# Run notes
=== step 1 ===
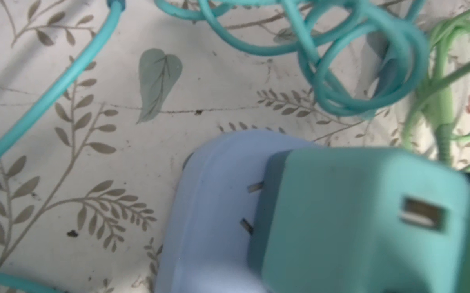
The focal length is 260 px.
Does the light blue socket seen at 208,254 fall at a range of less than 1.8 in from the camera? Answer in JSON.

{"result": false}

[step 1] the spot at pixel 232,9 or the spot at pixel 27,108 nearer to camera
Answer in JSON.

{"result": "spot at pixel 27,108"}

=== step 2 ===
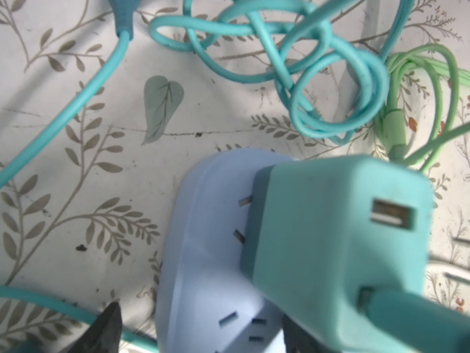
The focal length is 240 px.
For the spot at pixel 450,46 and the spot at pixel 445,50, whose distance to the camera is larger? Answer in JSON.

{"result": "spot at pixel 450,46"}

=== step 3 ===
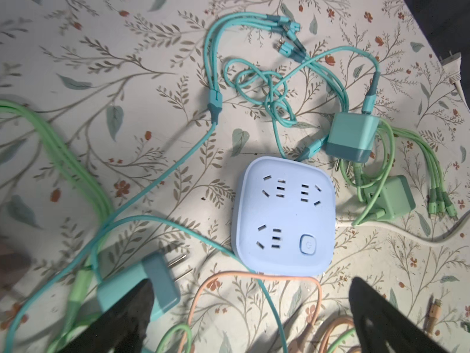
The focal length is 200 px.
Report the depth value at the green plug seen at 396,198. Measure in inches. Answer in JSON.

{"result_in": 8.2}

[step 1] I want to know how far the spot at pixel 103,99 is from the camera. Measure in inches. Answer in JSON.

{"result_in": 4.1}

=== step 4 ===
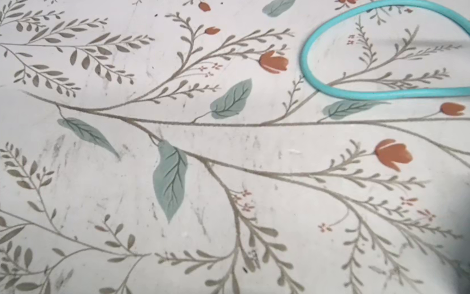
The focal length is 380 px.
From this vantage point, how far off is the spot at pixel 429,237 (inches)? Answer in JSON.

{"result_in": 6.3}

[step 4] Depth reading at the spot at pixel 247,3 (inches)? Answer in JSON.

{"result_in": 9.8}

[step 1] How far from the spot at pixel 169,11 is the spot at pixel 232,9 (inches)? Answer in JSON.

{"result_in": 1.2}

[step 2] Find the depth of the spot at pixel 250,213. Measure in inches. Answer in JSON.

{"result_in": 3.7}

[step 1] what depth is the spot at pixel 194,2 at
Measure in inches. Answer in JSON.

{"result_in": 4.8}

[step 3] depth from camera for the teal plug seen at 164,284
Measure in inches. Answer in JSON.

{"result_in": 6.1}

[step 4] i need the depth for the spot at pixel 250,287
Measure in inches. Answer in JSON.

{"result_in": 5.6}

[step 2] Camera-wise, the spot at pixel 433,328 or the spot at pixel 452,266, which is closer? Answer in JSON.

{"result": "spot at pixel 433,328"}

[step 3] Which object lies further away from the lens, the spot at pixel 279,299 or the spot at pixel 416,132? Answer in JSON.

{"result": "spot at pixel 416,132"}

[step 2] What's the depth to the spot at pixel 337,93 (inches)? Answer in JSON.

{"result_in": 6.3}

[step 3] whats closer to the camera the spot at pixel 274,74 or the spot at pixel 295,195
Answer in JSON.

{"result": "spot at pixel 295,195"}

